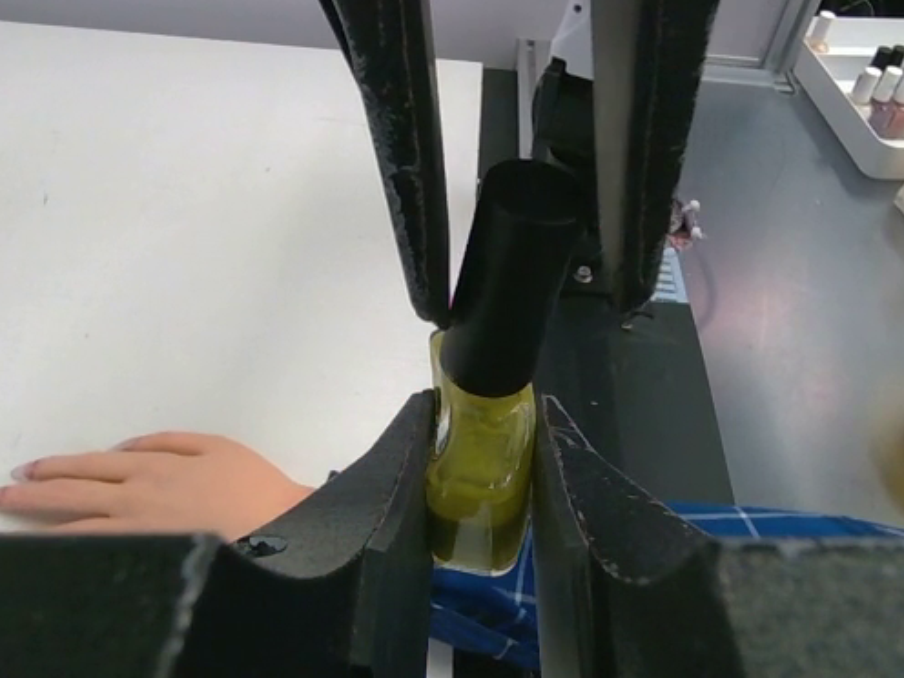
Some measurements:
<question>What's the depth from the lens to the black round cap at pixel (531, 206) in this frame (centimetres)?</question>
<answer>9.7 centimetres.</answer>
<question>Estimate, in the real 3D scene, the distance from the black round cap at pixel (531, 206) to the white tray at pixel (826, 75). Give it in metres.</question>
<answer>0.767 metres.</answer>
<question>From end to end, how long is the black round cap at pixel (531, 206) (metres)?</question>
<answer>0.039 metres.</answer>
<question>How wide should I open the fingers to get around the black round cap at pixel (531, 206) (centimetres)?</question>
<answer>1.5 centimetres.</answer>
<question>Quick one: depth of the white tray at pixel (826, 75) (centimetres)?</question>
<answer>73.8 centimetres.</answer>
